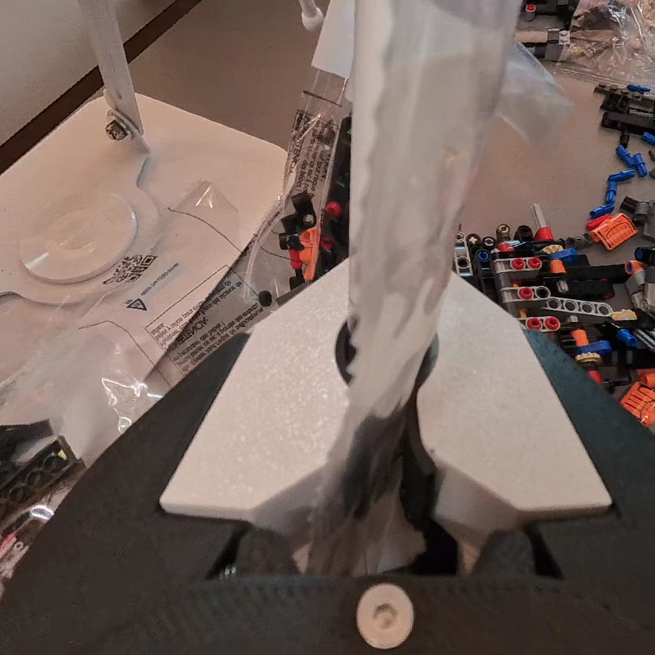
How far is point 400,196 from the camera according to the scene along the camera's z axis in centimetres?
6.1

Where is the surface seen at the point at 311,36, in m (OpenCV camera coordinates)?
(-0.009, -0.231, 0.357)

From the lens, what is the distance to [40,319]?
10.59 inches

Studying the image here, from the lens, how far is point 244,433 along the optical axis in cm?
7.8

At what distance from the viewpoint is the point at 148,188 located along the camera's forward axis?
0.301 m

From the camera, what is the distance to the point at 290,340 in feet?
0.312

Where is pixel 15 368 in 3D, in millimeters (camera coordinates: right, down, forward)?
(-151, 18, 259)

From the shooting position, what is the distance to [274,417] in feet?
0.262

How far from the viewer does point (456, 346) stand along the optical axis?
0.089 meters

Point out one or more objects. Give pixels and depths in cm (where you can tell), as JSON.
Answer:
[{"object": "white book stand", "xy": [91, 216], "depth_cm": 28.7}, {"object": "clear plastic bag", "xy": [435, 36]}]

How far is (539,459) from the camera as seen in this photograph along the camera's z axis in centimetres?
6.8
